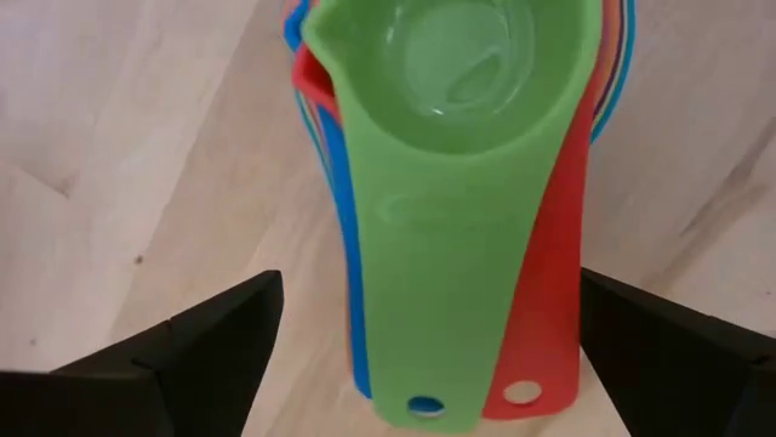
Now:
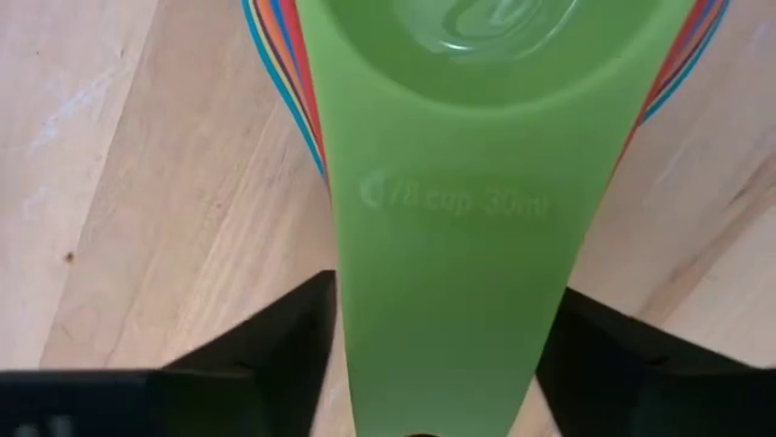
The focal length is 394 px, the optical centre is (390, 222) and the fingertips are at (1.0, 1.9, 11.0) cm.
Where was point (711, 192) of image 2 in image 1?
[666, 223]
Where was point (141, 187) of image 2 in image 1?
[203, 205]
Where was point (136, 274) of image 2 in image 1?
[191, 275]
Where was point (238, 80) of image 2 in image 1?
[285, 122]
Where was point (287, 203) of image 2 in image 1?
[317, 219]
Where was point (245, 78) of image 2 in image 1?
[291, 121]
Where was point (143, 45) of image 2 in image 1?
[213, 96]
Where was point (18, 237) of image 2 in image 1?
[99, 245]
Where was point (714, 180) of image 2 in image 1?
[668, 213]
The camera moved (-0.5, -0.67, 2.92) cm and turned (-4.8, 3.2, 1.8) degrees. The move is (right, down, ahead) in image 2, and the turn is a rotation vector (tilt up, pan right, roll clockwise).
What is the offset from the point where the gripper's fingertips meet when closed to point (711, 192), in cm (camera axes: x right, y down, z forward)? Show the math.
Match in image 1: (666, 223)
Lens distortion: small
With the camera's turn undone = (666, 223) rotated by (4.8, -3.2, -1.8) degrees = (635, 182)
Disparity in x = 635 − 711 = -76 px
Pixels from centre = 635 − 390 = 245 px
Depth = (focal length × move right − pixels from centre × move ahead) / disparity = (394 × (-0.5) − 245 × 2.92) / (-76) = (-197 − 715.4) / (-76) = -912.4 / (-76) = 12.0 cm
Right of the camera = (x − centre x) × depth / focal length = (711 − 390) × 12.0 / 394 = 9.8 cm
Down from the camera = (y − centre y) × depth / focal length = (192 − 222) × 12.0 / 394 = -0.9 cm
Offset = (right, down, depth) − fingertips = (9.8, -0.9, 12.0) − (1.0, 1.9, 11.0) = (8.8, -2.8, 1.0) cm
Between the fingers? no
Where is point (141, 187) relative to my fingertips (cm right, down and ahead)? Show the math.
Match in image 1: (203, 205)
Lens distortion: small
With the camera's turn undone = (203, 205) rotated by (4.8, -3.2, -1.8) degrees = (173, 177)
Disparity in x = 173 − 141 = 32 px
Pixels from centre = 173 − 390 = -217 px
Depth = (focal length × move right − pixels from centre × move ahead) / disparity = (394 × (-0.5) − (-217) × 2.92) / 32 = (-197 − (-633.64)) / 32 = 436.64 / 32 = 13.6 cm
Right of the camera = (x − centre x) × depth / focal length = (141 − 390) × 13.6 / 394 = -8.6 cm
Down from the camera = (y − centre y) × depth / focal length = (187 − 222) × 13.6 / 394 = -1.2 cm
Offset = (right, down, depth) − fingertips = (-8.6, -1.2, 13.6) − (1.0, 1.9, 11.0) = (-9.6, -3.1, 2.6) cm
Between the fingers? no
